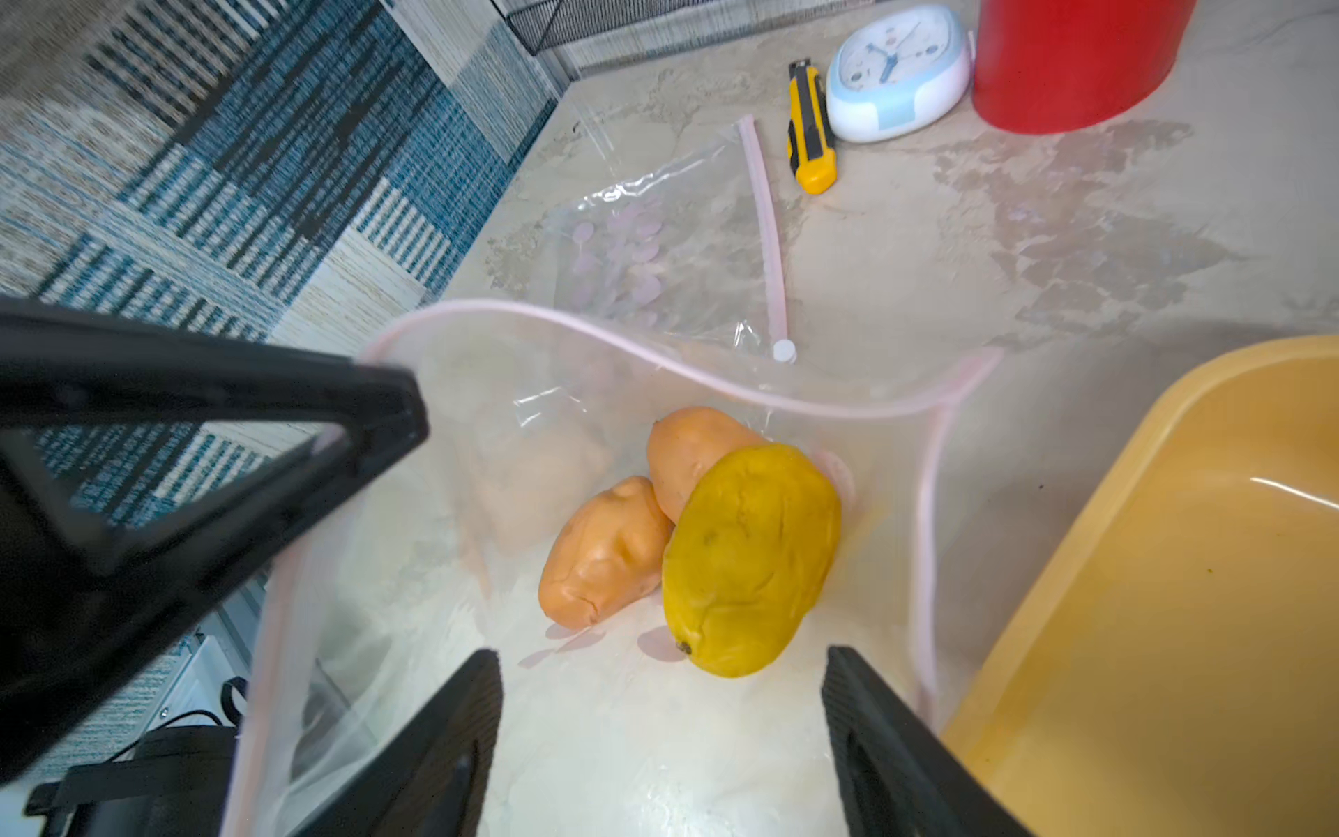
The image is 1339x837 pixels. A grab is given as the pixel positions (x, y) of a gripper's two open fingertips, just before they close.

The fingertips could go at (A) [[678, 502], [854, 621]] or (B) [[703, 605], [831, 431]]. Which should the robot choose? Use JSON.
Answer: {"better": "A", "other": "finger_hits_object"}

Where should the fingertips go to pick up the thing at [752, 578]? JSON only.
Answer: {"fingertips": [[672, 518], [856, 591]]}

